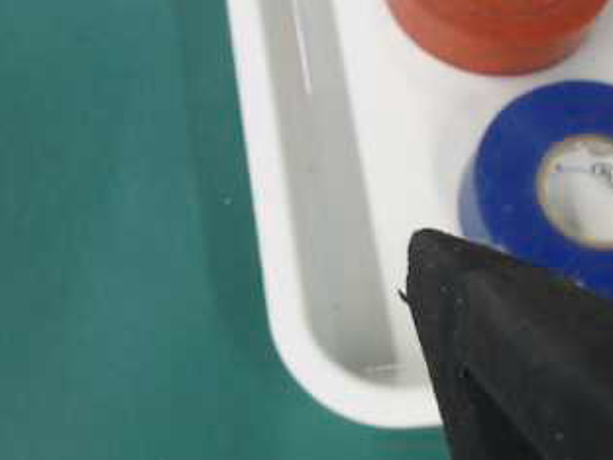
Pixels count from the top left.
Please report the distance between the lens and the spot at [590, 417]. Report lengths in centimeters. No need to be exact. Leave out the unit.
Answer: 10
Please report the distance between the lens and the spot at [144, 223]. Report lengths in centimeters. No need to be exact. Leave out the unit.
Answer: 37
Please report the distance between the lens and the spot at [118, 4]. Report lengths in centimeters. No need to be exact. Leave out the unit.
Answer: 40
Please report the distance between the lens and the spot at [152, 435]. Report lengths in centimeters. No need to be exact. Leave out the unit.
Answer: 34
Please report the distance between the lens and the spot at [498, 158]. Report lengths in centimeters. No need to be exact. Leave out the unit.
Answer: 37
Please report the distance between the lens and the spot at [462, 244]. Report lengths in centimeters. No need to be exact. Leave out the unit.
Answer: 15
